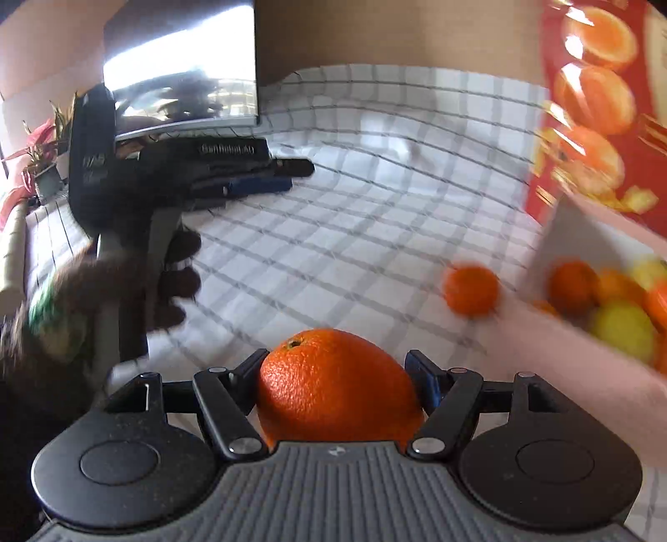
[request] what's the real distance pixel (488, 254) to the creased checked cloth at (354, 217)
[reply] The distance is about 0.152 m.
[request] From pixel (412, 269), how far is pixel (202, 257)?
[reply] approx 0.217 m
[request] Roughly how far is pixel (265, 393) from pixel (385, 198) in the actual scene?
[reply] Just about 0.321 m.
[request] For this image, determine the depth of the creased checked cloth at (354, 217).
[reply] About 0.345 m from the camera.
[request] What's the as-the-crow-flies distance from pixel (204, 219) to pixel (231, 400)?
[reply] My estimate is 0.357 m.
